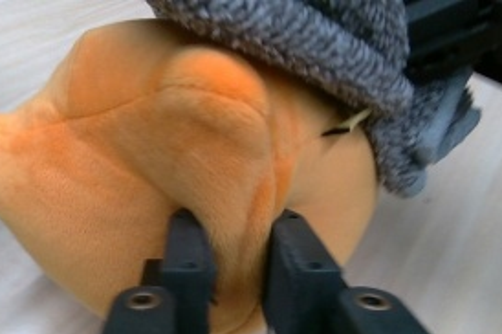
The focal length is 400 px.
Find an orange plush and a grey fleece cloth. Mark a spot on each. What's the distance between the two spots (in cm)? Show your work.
Orange plush: at (163, 127), depth: about 8.8 cm
Grey fleece cloth: at (336, 41), depth: about 9.8 cm
Offset in the image plane: about 4.8 cm
Depth offset = 9.8 - 8.8 = 1.0 cm
Distance = sqrt(offset in the image plane^2 + depth offset^2) = sqrt(4.8^2 + 1.0^2) = 4.9 cm
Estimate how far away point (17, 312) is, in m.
0.17
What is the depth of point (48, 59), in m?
0.28
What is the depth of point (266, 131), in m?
0.08
